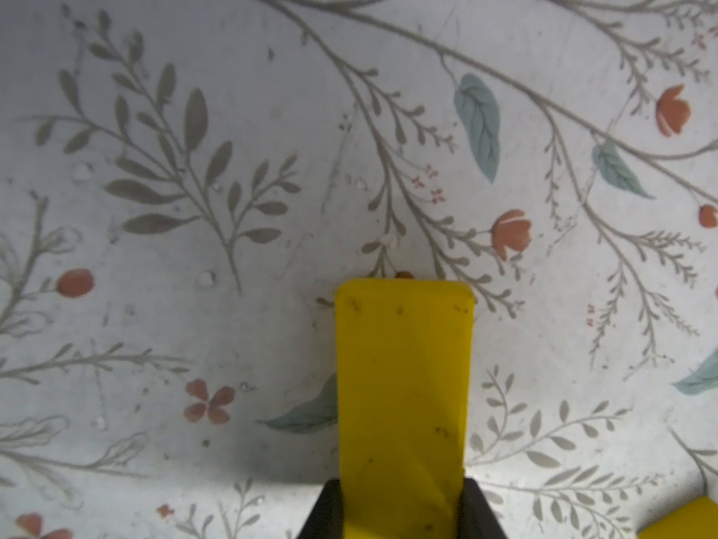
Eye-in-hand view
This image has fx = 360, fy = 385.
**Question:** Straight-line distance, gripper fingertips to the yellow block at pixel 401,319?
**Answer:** That's about 50 millimeters.

